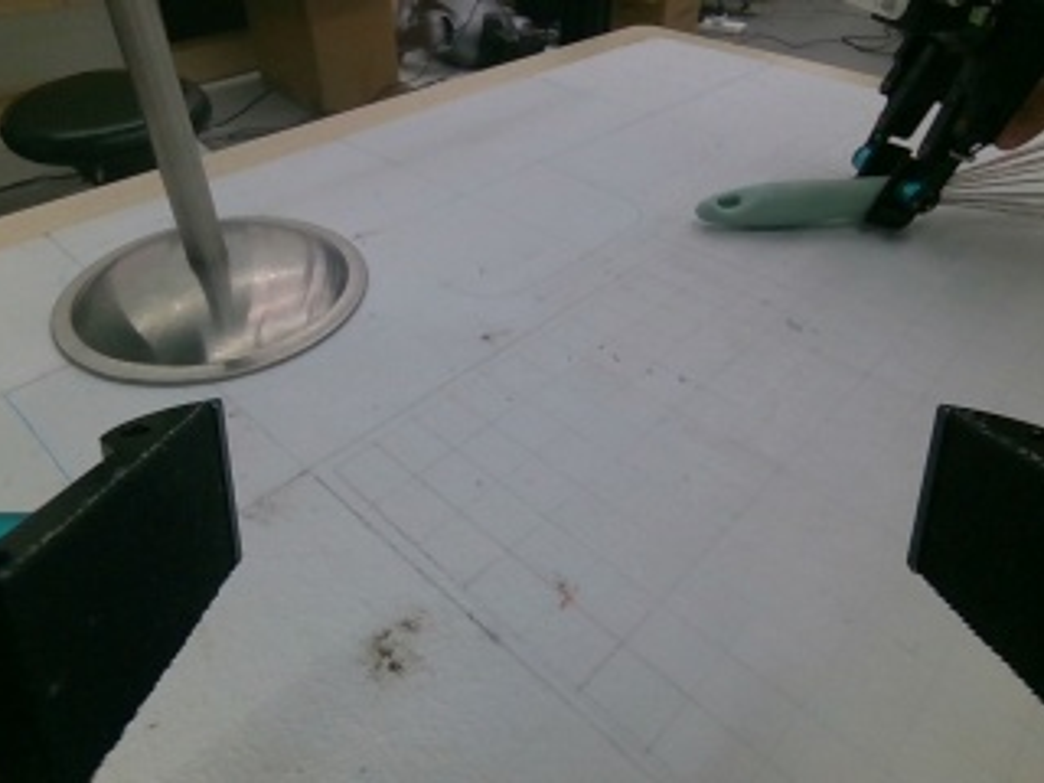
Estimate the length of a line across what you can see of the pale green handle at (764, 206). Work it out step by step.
Actual span ≈ 9.7 cm
Endpoints: (699, 210), (872, 200)
Span in the image = √((872 - 699)² + (210 - 200)²) = 173 px
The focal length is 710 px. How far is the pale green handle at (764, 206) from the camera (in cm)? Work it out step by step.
Depth = focal length · actual span / span in the image = 710 · 9.7 / 173 = 39.8 cm
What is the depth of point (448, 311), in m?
0.341
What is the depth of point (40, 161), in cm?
105.1
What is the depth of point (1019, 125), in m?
0.380
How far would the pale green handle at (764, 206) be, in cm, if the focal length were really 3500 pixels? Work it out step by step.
Depth = focal length · actual span / span in the image = 3500 · 9.7 / 173 = 196.2 cm
